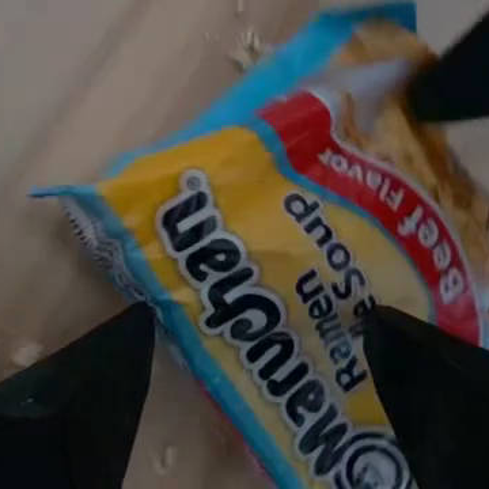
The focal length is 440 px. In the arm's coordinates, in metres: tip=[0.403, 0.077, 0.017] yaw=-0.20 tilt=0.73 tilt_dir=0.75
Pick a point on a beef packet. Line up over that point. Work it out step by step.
Beef packet: at (330, 260)
Spot straight below the gripper: (265, 326)
Offset right in the image ≈ 0.006 m
Offset up in the image ≈ 0.015 m
Image right, in the arm's axes = (cos(yaw), sin(yaw)) = (cos(-0.20), sin(-0.20)) = (0.980, -0.199)
Image up, in the arm's axes = (-sin(yaw), cos(yaw)) = (0.199, 0.980)
Move = offset right × image right + offset up × image up = 0.006 × (0.980, -0.199) + 0.015 × (0.199, 0.980) = (0.009, 0.014) m
New position = tip + move = (0.403, 0.077) + (0.009, 0.014) = (0.412, 0.091) m
Distance to move = √(0.009² + 0.014²) = 0.017 m
Lined up already (within 0.02 m)? 0.017 < 0.02, so yes
